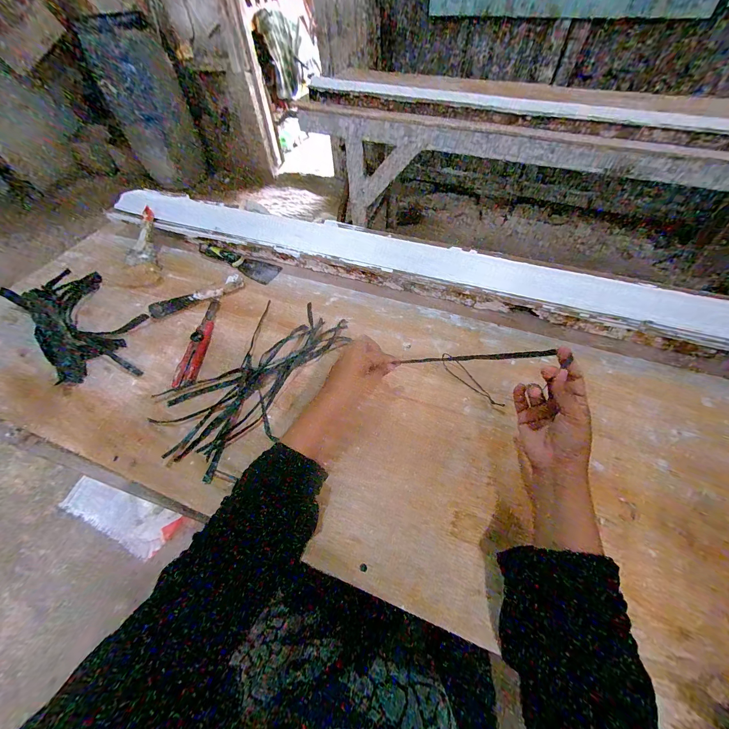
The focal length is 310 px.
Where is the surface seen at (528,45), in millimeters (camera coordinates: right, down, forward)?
(814, -1585, 1557)

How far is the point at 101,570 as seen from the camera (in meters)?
1.012

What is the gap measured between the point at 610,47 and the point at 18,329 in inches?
95.55

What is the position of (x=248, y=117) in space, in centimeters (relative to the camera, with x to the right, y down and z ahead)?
(-81.6, -173.0, 219.5)

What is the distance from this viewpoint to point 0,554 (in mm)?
1059

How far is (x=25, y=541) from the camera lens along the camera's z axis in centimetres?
108.2

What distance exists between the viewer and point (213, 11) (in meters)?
1.828

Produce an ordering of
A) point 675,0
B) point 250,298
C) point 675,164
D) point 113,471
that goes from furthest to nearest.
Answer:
point 675,0 > point 675,164 > point 250,298 > point 113,471

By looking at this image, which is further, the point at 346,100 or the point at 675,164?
the point at 346,100

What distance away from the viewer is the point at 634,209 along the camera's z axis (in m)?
1.805

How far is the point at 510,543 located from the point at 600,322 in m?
0.365

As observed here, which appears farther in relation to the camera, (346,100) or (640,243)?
(640,243)

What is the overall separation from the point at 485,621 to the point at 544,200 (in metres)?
2.371

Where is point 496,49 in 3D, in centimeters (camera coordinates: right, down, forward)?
(67.6, -160.8, 159.9)

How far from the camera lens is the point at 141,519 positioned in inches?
41.75

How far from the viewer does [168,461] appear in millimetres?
411

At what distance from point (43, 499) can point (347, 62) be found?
245.3 cm

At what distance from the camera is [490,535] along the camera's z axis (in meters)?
0.358

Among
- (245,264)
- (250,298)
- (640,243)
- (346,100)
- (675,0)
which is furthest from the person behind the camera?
(640,243)

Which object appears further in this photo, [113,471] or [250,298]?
[250,298]

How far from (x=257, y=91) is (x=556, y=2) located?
1.721m

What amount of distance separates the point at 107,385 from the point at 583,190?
8.097 feet

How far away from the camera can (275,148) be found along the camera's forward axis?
2.366 metres
